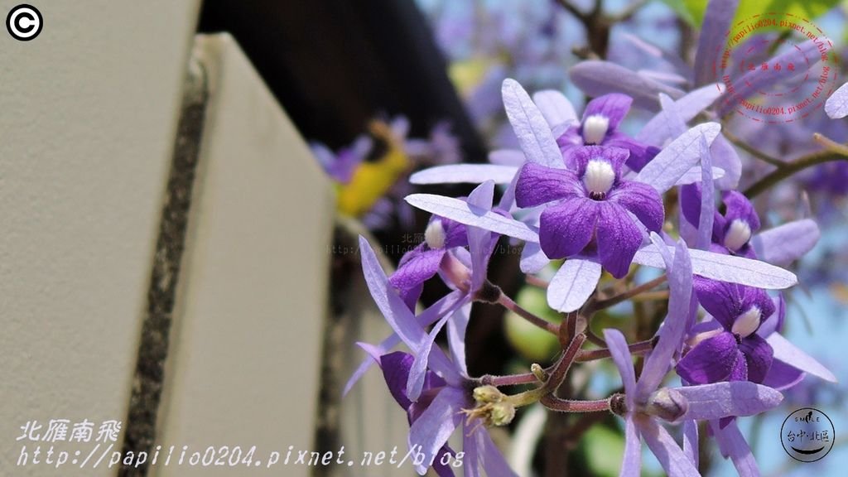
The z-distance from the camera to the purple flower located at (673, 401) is 0.151 m.
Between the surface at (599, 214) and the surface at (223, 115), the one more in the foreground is the surface at (599, 214).
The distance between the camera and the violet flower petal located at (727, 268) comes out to 0.153 m.
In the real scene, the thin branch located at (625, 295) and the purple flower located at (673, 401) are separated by 0.026 m, point to point.
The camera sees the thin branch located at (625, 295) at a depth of 0.173 m.
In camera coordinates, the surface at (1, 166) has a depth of 0.163 m.
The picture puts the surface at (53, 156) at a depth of 0.173 m.
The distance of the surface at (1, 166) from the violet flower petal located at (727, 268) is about 0.102 m.
